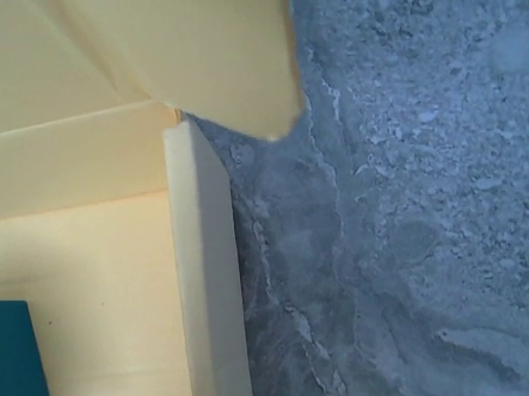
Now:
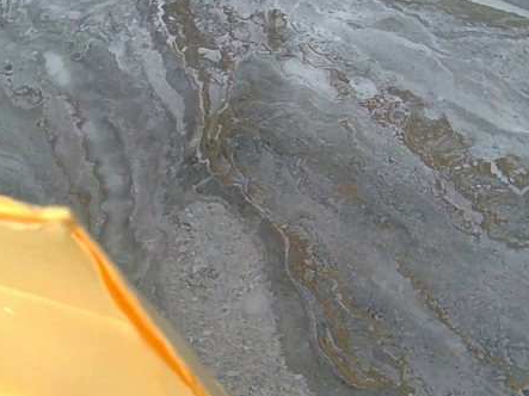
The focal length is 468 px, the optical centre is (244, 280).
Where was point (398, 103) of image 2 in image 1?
out of view
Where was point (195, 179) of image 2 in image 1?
out of view
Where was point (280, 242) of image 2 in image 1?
out of view
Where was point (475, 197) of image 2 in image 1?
out of view
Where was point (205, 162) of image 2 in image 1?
out of view
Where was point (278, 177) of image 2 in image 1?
out of view
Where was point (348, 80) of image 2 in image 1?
out of view
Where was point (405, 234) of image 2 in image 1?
out of view
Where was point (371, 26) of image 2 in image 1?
out of view
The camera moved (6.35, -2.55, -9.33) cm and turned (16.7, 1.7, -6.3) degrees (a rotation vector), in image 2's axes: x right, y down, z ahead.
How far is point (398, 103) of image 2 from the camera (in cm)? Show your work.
Match in image 1: out of view, so can't triangulate
Depth ≈ 25.0 cm
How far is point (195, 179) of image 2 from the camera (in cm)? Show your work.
Match in image 1: out of view, so can't triangulate
Depth ≈ 25.0 cm
